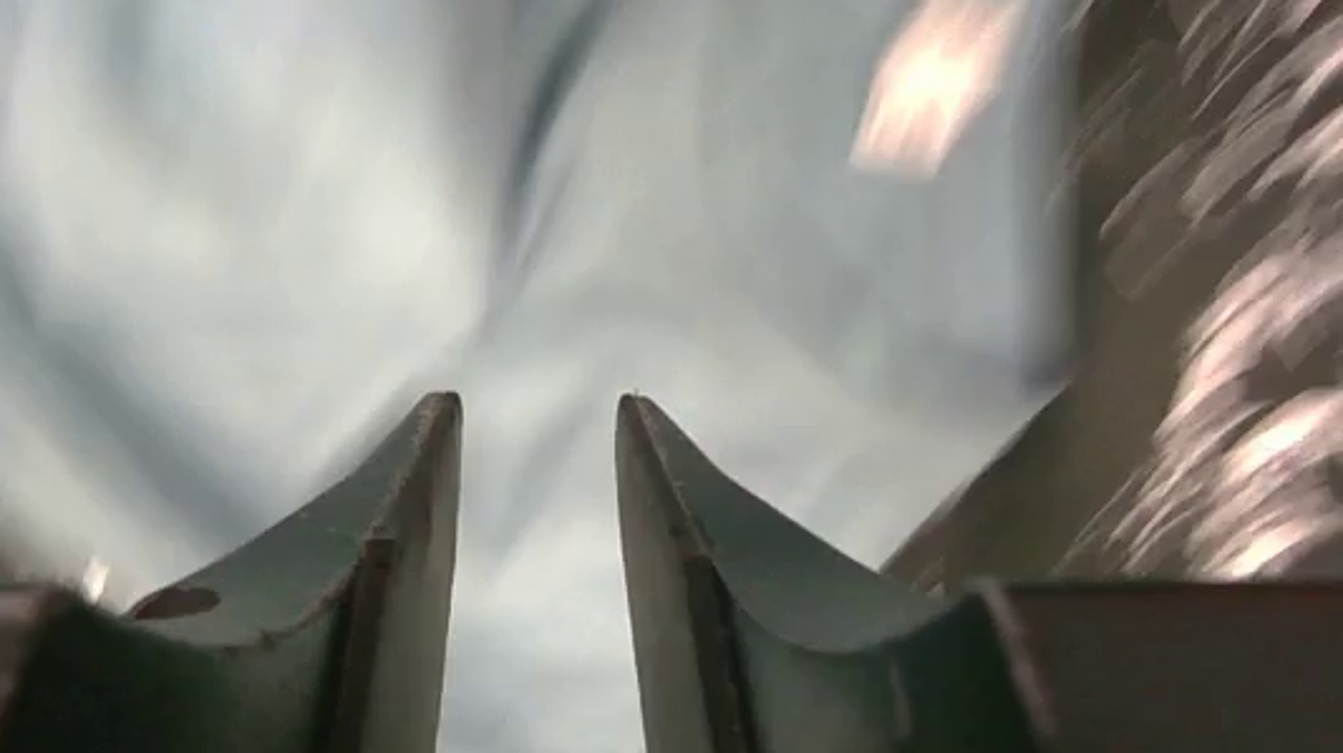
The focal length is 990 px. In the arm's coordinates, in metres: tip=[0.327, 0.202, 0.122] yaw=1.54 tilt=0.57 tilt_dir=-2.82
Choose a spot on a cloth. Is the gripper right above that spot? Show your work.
Cloth: pixel (243, 64)
Where the gripper would land: (634, 223)
Error right in the picture ≈ -0.102 m
Error up in the picture ≈ 0.039 m
Picture right, in the arm's axes = (cos(yaw), sin(yaw)) = (cos(1.54), sin(1.54)) = (0.031, 1.000)
Picture up, in the arm's axes = (-sin(yaw), cos(yaw)) = (-1.000, 0.031)
Move = error right · picture right + error up · picture up = -0.102 · (0.031, 1.000) + 0.039 · (-1.000, 0.031) = (-0.042, -0.101) m
Target = tip + move = (0.327, 0.202) + (-0.042, -0.101) = (0.285, 0.101) m
Length of the move = √((-0.042)² + (-0.101)²) = 0.109 m
Lined up (within 0.02 m)? 0.109 ≥ 0.02, so no
